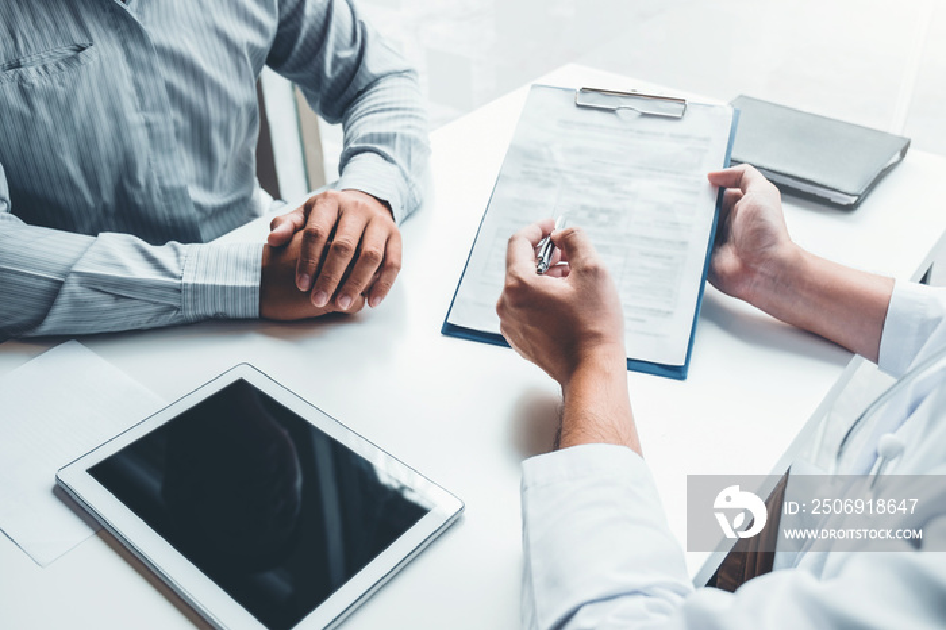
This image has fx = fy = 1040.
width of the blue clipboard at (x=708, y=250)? Looks like 0.218 meters.
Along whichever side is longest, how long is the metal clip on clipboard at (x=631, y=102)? Approximately 0.120 meters.
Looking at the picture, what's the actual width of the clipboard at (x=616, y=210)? 0.234 meters wide.
